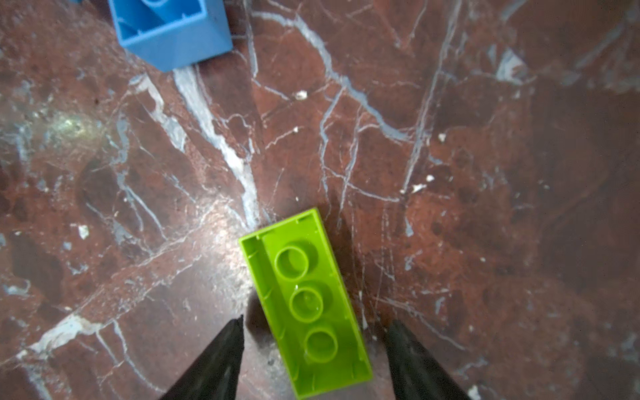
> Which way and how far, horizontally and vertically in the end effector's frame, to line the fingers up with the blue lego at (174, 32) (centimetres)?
Left 4.4 centimetres, up 10.1 centimetres
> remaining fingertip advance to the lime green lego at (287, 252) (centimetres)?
1.1 centimetres
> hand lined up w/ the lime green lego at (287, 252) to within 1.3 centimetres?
Nope
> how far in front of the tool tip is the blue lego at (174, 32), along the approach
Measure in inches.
1.2 inches
